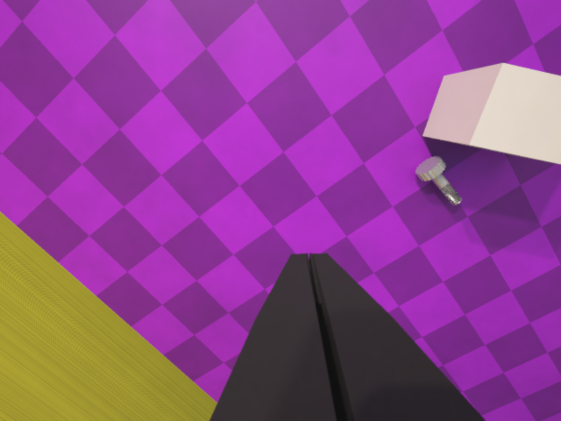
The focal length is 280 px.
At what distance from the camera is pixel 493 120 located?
151 millimetres

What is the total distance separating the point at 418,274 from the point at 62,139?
12.10 inches

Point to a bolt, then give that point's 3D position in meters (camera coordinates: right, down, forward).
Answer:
[434, 173], at (0.108, -0.026, 0.199)

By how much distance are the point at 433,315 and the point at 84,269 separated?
1.045ft

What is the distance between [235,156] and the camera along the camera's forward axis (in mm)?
217

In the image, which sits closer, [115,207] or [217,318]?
[115,207]

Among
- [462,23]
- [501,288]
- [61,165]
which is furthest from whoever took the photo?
[501,288]

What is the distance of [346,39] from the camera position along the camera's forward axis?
190mm

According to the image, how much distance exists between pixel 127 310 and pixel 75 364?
24.5cm

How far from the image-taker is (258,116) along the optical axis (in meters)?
0.207

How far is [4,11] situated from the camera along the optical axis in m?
0.188

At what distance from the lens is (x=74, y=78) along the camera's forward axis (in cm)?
20.1

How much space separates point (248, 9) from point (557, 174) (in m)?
0.256

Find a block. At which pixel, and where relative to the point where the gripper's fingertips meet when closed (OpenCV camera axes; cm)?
(500, 111), offset (10.3, -7.8, 1.6)

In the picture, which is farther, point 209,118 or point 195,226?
point 195,226

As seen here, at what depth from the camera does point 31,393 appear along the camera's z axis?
1.152 feet

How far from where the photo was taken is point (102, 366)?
0.438m

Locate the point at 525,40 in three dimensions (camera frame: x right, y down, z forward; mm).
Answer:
(162, -112, 188)

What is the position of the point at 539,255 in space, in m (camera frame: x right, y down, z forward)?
(0.218, 0.038, 0.239)
